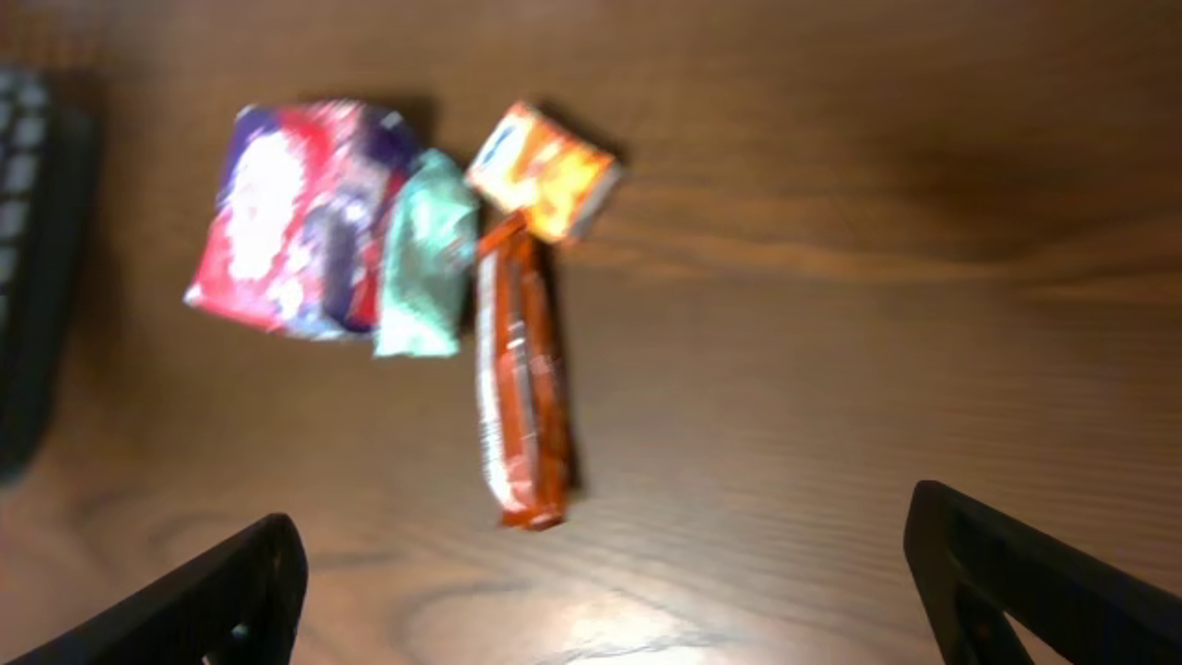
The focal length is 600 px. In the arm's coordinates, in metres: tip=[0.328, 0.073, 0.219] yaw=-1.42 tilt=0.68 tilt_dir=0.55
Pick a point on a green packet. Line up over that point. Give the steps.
Green packet: at (429, 257)
Going straight down, the gripper lands at: (721, 478)
Gap right in the image ~ -0.157 m
Gap up in the image ~ 0.123 m
Image right, in the arm's axes = (cos(yaw), sin(yaw)) = (cos(-1.42), sin(-1.42)) = (0.150, -0.989)
Image up, in the arm's axes = (-sin(yaw), cos(yaw)) = (0.989, 0.150)
Move = gap right * image right + gap up * image up = -0.157 * (0.150, -0.989) + 0.123 * (0.989, 0.150) = (0.098, 0.174) m
Target = tip + move = (0.328, 0.073) + (0.098, 0.174) = (0.426, 0.247) m
Length of the move = sqrt(0.098**2 + 0.174**2) = 0.200 m
Lined up to begin with (within 0.02 m)? 0.200 >= 0.02, so no
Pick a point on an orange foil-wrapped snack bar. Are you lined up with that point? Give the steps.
Orange foil-wrapped snack bar: at (543, 174)
Going straight down, the gripper lands at: (721, 478)
Gap right in the image ~ -0.084 m
Gap up in the image ~ 0.160 m
Image right, in the arm's axes = (cos(yaw), sin(yaw)) = (cos(-1.42), sin(-1.42)) = (0.150, -0.989)
Image up, in the arm's axes = (-sin(yaw), cos(yaw)) = (0.989, 0.150)
Move = gap right * image right + gap up * image up = -0.084 * (0.150, -0.989) + 0.160 * (0.989, 0.150) = (0.146, 0.107) m
Target = tip + move = (0.328, 0.073) + (0.146, 0.107) = (0.474, 0.180) m
Length of the move = sqrt(0.146**2 + 0.107**2) = 0.181 m
Lined up (within 0.02 m)? 0.181 >= 0.02, so no
